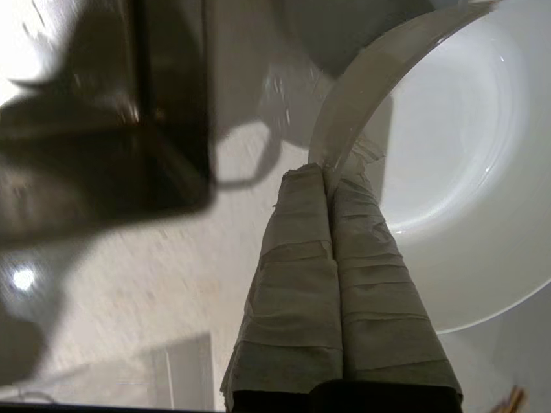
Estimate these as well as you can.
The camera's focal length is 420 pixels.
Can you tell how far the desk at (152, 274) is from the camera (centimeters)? Close to 28.7 cm.
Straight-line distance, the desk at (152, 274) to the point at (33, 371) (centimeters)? Around 9.8 cm.
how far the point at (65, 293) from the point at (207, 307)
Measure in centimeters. Looks like 9.9 cm.
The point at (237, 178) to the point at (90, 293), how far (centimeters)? They're about 12.2 cm apart.
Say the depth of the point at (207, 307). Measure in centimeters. Estimated at 31.8 cm.
